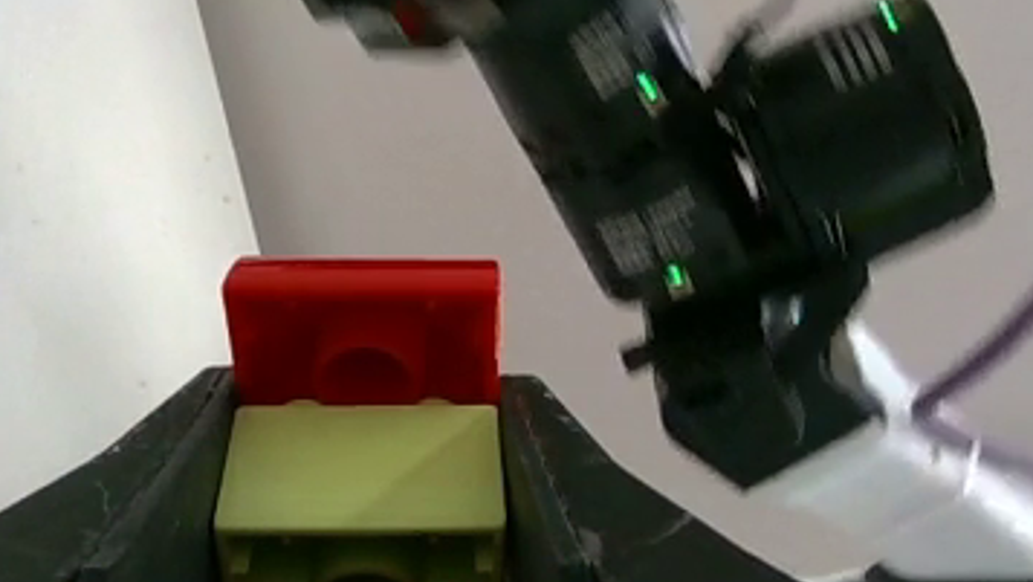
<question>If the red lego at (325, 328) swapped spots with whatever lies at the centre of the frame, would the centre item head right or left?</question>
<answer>left</answer>
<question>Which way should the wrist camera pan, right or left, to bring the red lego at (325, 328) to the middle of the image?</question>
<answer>left</answer>
